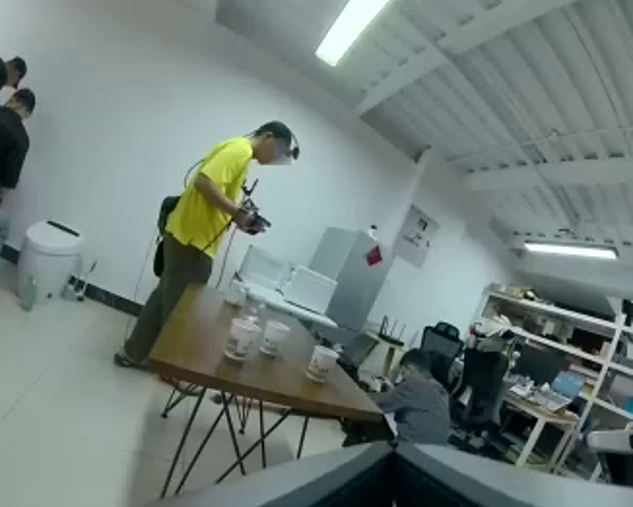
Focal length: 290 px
cups (x, y) = 276,342
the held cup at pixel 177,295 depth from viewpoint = not in this picture
